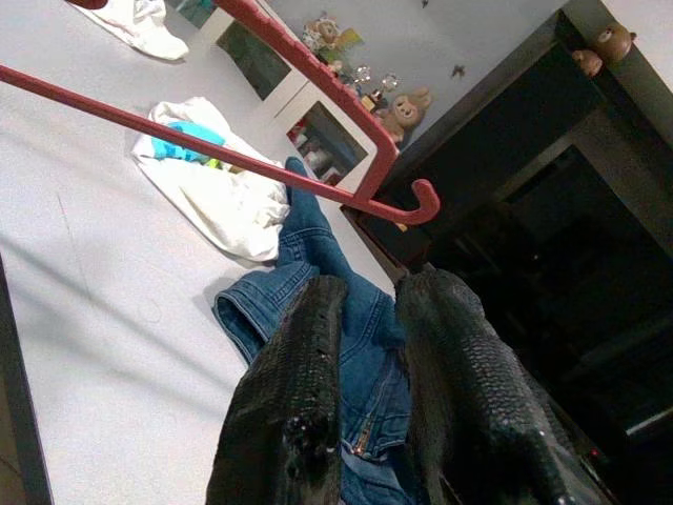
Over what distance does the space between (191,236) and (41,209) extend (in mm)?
135

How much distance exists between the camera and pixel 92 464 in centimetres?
18.4

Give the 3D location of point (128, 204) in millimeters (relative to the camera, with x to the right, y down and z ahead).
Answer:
(-164, -32, 339)

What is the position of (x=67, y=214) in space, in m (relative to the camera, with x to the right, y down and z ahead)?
(-0.173, -0.020, 0.276)

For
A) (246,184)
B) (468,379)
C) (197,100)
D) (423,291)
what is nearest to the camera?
(468,379)

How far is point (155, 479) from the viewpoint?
0.201 m

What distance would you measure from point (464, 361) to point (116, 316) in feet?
0.781

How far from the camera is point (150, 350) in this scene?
0.827 feet

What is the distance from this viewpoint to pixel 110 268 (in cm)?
27.3

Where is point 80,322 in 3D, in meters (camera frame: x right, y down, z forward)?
(-0.137, 0.042, 0.229)

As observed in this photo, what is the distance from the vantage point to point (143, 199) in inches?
14.22

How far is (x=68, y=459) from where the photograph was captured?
0.587 ft

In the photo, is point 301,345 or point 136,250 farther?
point 136,250

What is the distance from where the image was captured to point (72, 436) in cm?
18.6

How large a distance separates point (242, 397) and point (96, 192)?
30.5 cm

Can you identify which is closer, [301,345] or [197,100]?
[301,345]

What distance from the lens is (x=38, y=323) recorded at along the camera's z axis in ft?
0.689

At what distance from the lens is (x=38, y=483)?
0.551 feet

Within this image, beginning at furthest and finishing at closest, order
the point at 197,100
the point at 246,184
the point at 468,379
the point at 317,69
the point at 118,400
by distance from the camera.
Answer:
the point at 197,100 > the point at 246,184 > the point at 118,400 > the point at 317,69 > the point at 468,379

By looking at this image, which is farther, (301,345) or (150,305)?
(150,305)

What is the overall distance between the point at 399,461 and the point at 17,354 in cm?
25.4

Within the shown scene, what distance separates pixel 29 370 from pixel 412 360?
19.0 cm

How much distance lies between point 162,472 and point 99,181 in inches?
8.82
